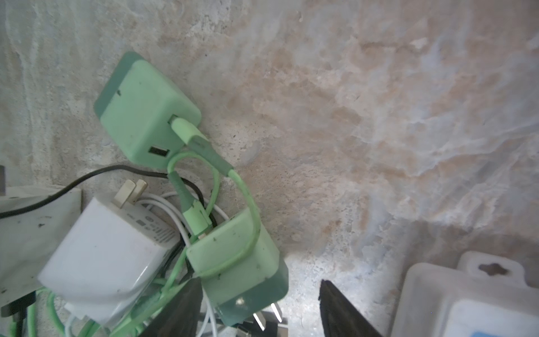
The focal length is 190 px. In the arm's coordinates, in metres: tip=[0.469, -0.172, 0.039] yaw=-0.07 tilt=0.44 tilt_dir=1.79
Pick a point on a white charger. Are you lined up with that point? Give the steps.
White charger: pixel (111, 257)
Going straight down, the gripper lands at: (260, 283)
Gap right in the picture ≈ -0.083 m
Gap up in the picture ≈ 0.010 m
Picture right, in the arm's axes = (cos(yaw), sin(yaw)) = (cos(-0.07), sin(-0.07)) = (0.998, -0.070)
Picture up, in the arm's axes = (-sin(yaw), cos(yaw)) = (0.070, 0.998)
Move = gap right * picture right + gap up * picture up = -0.083 * (0.998, -0.070) + 0.010 * (0.070, 0.998) = (-0.082, 0.016) m
Target = tip + move = (0.469, -0.172) + (-0.082, 0.016) = (0.387, -0.156) m
Length of the move = sqrt((-0.082)^2 + 0.016^2) = 0.084 m
Lined up (within 0.02 m)? 0.084 >= 0.02, so no
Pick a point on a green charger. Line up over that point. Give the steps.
Green charger: pixel (235, 263)
Going straight down, the gripper lands at: (260, 283)
Gap right in the picture ≈ -0.013 m
Gap up in the picture ≈ 0.010 m
Picture right, in the arm's axes = (cos(yaw), sin(yaw)) = (cos(-0.07), sin(-0.07)) = (0.998, -0.070)
Picture up, in the arm's axes = (-sin(yaw), cos(yaw)) = (0.070, 0.998)
Move = gap right * picture right + gap up * picture up = -0.013 * (0.998, -0.070) + 0.010 * (0.070, 0.998) = (-0.012, 0.011) m
Target = tip + move = (0.469, -0.172) + (-0.012, 0.011) = (0.457, -0.161) m
Length of the move = sqrt((-0.012)^2 + 0.011^2) = 0.016 m
Lined up already (within 0.02 m)? 0.016 < 0.02, so yes
